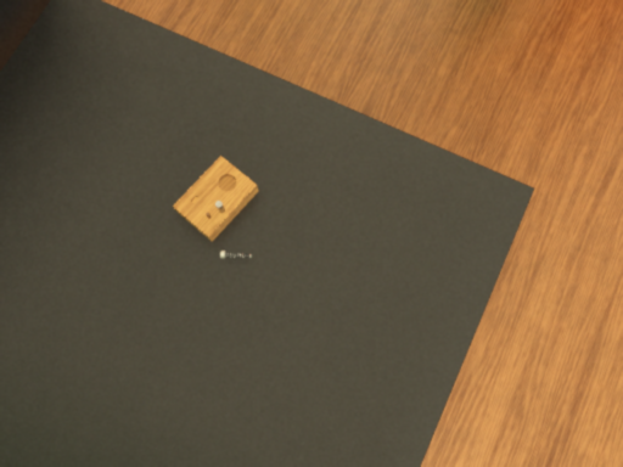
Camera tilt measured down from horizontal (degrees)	75
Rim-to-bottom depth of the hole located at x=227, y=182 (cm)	0.9
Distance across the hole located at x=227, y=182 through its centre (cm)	2.7
